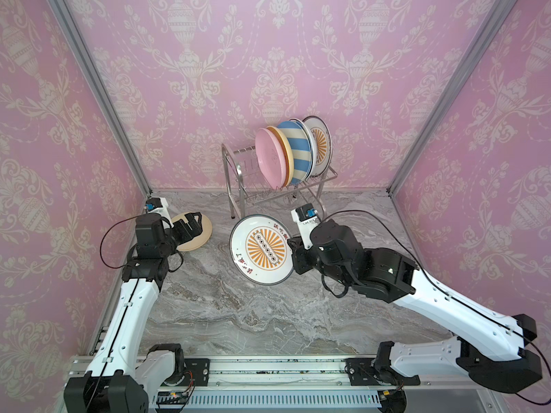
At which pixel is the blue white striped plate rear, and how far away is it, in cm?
(299, 143), 79.3 cm
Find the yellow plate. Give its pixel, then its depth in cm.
(289, 155), 73.3 cm
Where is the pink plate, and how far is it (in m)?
(267, 154), 0.875 m
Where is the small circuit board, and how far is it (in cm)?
(170, 398), 74.7 cm
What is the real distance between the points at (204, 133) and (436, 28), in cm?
82.6
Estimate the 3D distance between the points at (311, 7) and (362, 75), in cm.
27.1
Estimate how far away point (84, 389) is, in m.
0.378
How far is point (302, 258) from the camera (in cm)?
55.5
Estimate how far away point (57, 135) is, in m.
0.722
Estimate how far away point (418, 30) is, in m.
0.760
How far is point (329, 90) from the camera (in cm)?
90.1
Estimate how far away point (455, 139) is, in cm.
89.0
